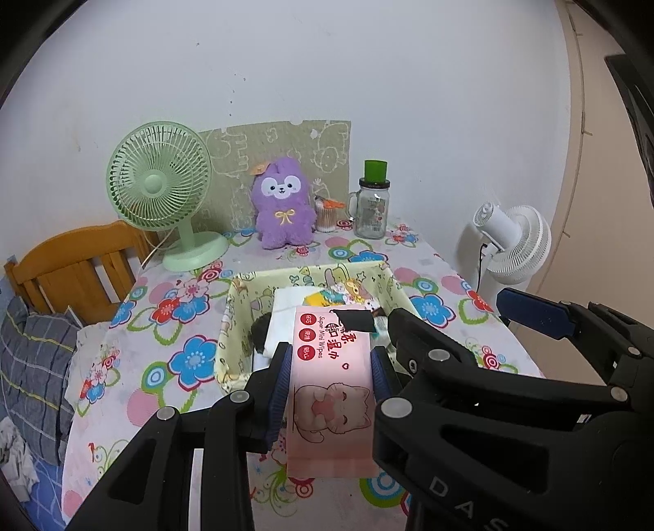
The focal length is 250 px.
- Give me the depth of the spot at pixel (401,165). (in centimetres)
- Close to 64.5 cm.
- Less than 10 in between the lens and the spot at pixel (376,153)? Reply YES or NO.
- NO
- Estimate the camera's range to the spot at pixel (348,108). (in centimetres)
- Its depth is about 52.7 cm.
